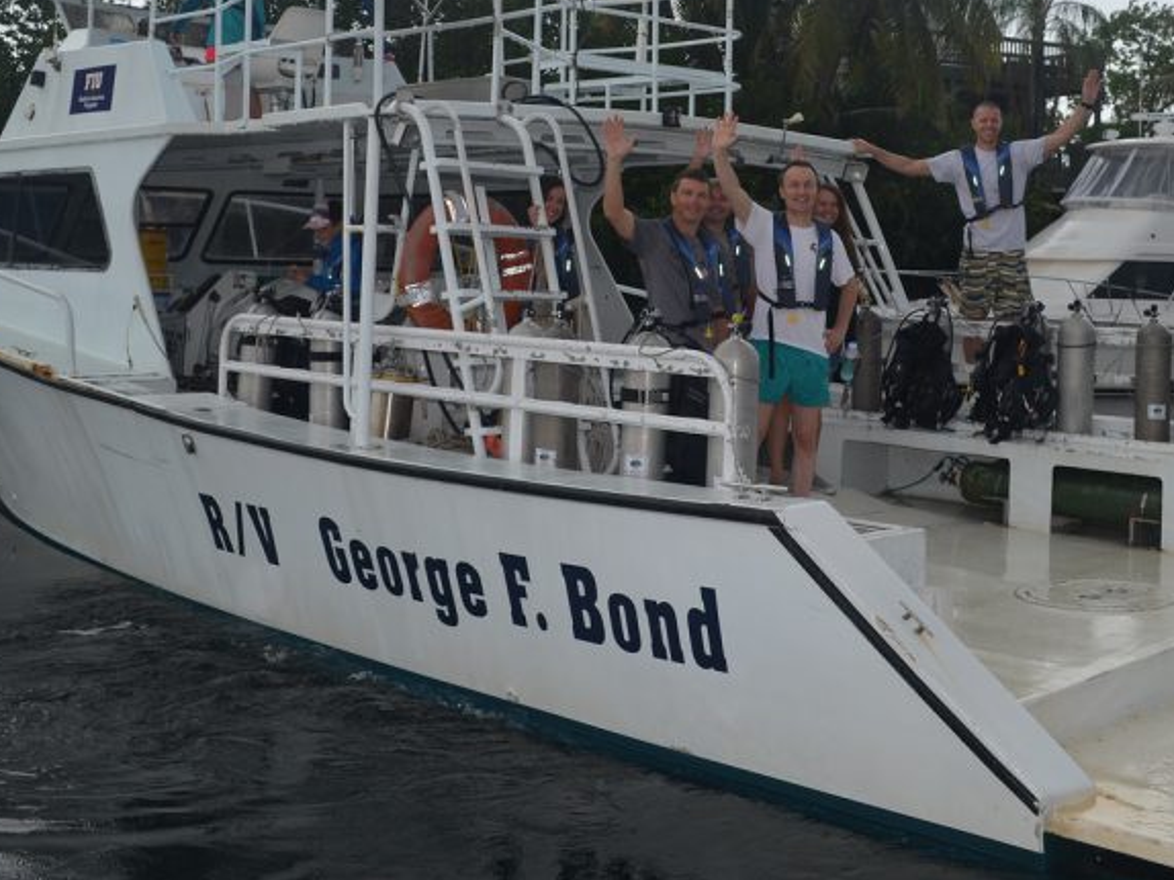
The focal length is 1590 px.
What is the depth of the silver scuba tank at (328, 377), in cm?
688.7
